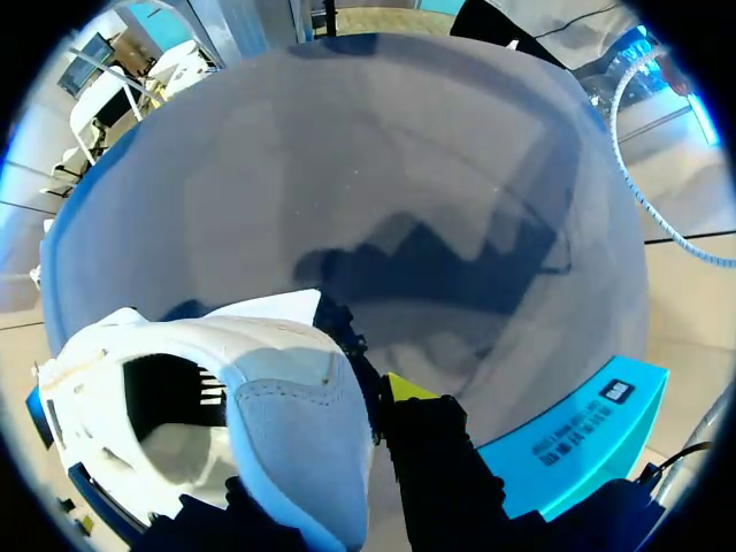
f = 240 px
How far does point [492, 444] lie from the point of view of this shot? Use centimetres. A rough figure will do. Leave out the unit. 24
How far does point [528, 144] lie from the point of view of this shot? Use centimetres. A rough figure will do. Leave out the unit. 25
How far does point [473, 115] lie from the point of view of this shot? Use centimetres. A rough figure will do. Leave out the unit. 24
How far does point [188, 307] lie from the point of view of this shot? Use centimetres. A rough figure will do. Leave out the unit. 22
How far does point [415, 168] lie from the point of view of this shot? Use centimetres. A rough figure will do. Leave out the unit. 24
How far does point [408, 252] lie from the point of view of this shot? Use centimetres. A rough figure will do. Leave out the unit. 24
